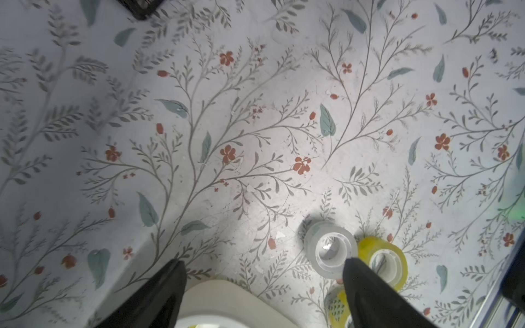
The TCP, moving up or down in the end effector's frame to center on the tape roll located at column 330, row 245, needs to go 3 inches down.
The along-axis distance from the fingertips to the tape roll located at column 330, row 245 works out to 3 inches.
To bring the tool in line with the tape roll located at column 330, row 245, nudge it right.
